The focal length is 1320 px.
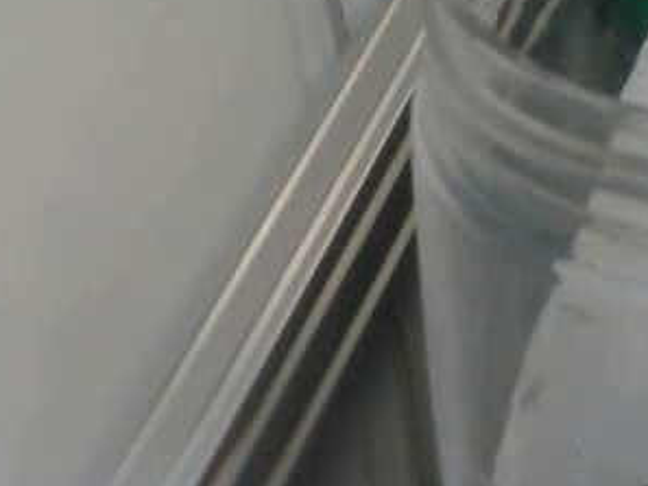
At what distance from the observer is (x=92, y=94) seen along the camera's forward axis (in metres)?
0.622

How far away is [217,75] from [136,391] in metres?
0.170

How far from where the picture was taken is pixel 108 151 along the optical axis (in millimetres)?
628

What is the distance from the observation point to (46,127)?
1.978ft

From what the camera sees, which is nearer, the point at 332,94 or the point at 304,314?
the point at 304,314

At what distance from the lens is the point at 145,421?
58.8cm

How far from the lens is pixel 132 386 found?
2.025 feet

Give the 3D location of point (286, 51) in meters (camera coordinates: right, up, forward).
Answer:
(-0.019, 0.102, 0.720)

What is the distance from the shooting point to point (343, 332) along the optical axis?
63.2cm

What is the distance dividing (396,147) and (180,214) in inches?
4.42

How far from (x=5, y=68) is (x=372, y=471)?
1.058 feet

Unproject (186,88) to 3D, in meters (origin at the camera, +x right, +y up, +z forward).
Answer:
(-0.067, 0.076, 0.665)

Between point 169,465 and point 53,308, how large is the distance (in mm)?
93

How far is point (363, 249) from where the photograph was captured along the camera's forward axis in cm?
63.9

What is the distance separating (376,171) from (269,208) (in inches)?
2.23

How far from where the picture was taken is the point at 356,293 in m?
0.637

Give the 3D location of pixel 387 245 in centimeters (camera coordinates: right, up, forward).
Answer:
(3.1, -0.1, 65.8)

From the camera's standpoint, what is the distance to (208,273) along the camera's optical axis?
2.163 ft

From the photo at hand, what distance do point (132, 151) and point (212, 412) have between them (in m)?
0.140
